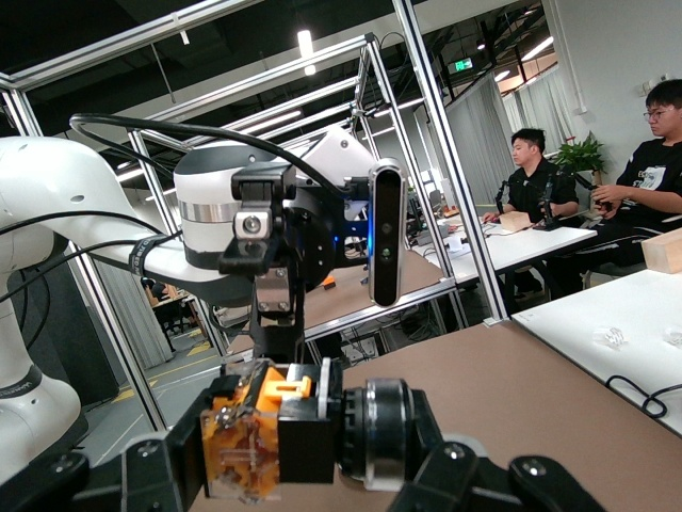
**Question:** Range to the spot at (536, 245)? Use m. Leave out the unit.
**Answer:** 2.098

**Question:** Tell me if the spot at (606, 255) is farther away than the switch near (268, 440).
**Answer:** yes

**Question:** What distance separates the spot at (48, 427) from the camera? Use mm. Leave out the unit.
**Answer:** 679

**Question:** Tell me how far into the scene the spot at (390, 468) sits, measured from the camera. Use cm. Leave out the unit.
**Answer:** 12.3

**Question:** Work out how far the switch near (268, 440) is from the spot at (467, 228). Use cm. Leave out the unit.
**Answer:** 122.4

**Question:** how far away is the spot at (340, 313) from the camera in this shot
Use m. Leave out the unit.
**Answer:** 2.031

